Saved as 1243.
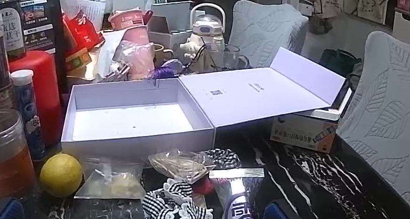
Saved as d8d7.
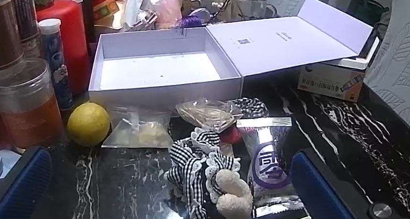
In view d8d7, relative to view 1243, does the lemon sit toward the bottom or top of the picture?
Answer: Top
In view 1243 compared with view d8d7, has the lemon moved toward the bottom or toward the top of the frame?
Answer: Toward the bottom
